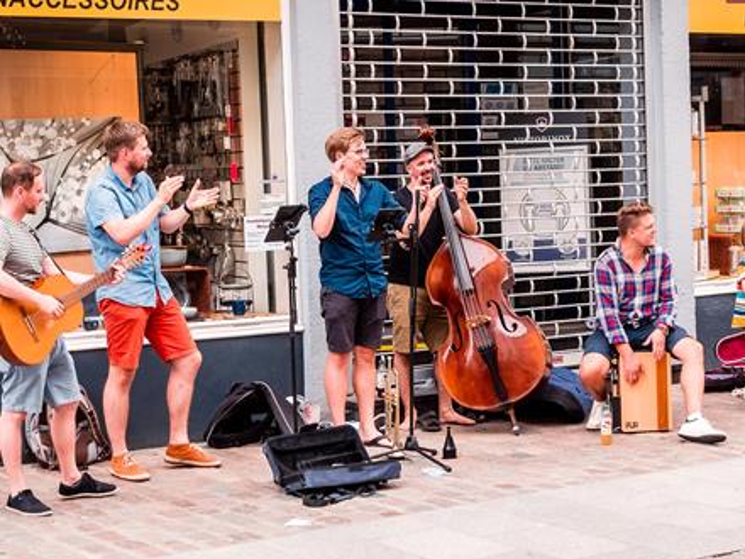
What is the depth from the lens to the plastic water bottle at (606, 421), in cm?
1271.1
